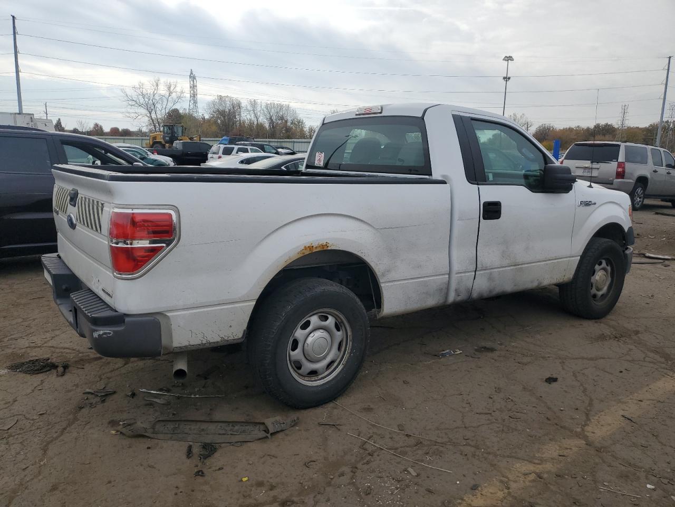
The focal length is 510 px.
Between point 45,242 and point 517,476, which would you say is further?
point 45,242

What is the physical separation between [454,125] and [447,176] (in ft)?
1.49

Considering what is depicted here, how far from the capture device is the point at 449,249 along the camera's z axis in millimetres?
3701

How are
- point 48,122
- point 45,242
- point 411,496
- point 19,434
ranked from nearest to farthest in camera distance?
point 411,496
point 19,434
point 45,242
point 48,122

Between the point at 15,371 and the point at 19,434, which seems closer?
the point at 19,434

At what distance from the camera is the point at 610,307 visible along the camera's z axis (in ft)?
17.0

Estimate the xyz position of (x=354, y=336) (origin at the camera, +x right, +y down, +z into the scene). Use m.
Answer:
(0.11, 0.53, 3.27)

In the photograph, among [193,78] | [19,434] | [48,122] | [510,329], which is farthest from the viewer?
[193,78]

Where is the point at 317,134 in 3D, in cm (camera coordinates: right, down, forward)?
(-20, -119, 508)

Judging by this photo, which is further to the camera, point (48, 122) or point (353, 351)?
point (48, 122)

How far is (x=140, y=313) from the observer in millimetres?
2557

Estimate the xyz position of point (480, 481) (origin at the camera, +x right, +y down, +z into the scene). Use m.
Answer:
(0.72, 1.15, 2.57)

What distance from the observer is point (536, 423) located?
10.3 feet

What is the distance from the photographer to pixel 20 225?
6.08 m

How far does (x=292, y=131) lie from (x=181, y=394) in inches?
3025

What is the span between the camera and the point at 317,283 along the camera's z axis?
315cm

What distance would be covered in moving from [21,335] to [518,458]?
4.09m

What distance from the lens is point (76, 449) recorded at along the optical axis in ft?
9.10

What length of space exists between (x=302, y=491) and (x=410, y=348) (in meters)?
2.02

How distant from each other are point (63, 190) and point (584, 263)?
4445 mm

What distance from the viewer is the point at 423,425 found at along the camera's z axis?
10.2 ft

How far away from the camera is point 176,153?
1213 inches

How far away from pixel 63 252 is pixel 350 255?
205 centimetres
